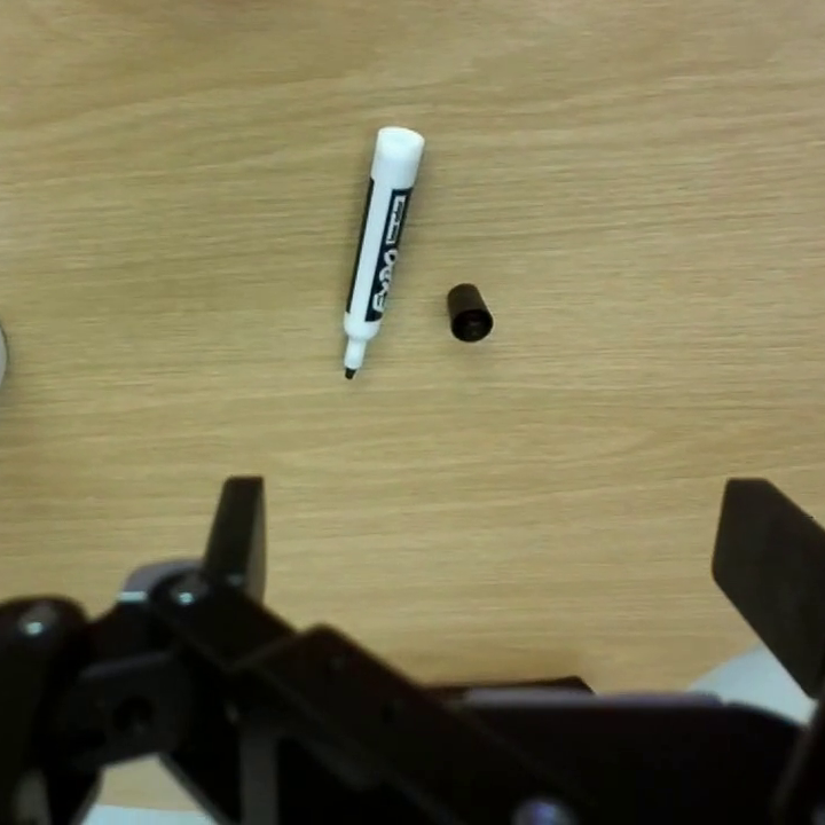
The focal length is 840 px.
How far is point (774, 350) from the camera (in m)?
0.415
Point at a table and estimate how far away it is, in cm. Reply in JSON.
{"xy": [737, 230], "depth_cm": 37.2}
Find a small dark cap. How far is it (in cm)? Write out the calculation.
Location: (469, 312)
Opposite edges: (464, 284), (475, 342)
Apparent size = √((475 - 464)² + (342 - 284)²) = 59 px
True size ≈ 2.8 cm
Distance from the camera = focal length × true size / apparent size = 840 × 2.8 / 59 = 39.9 cm
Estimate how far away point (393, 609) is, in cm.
52.6
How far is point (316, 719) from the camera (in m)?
0.084
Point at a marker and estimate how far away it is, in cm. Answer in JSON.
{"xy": [382, 242], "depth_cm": 34.4}
